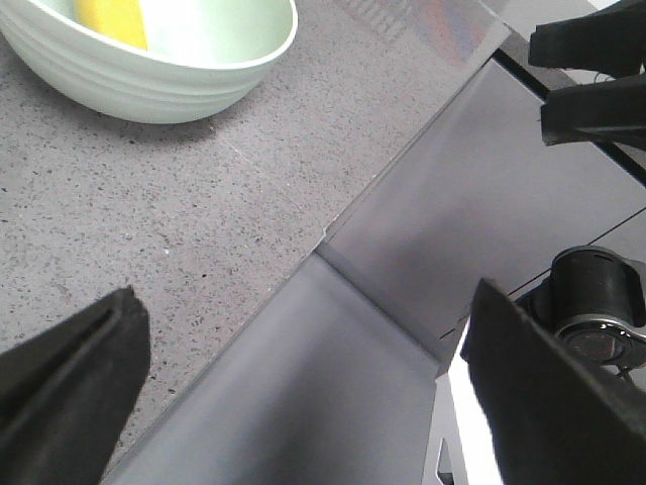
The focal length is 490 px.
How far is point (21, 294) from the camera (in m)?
0.253
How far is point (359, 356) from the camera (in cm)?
133.4
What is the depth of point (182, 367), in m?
0.268
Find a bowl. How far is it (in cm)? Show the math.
Position in the image: (152, 70)
Edge pixels: (24, 62), (273, 62)
Apparent size = 273 - 24 = 249 px
True size: about 13.9 cm
Distance = focal length * true size / apparent size = 490 * 13.9 / 249 = 27.4 cm
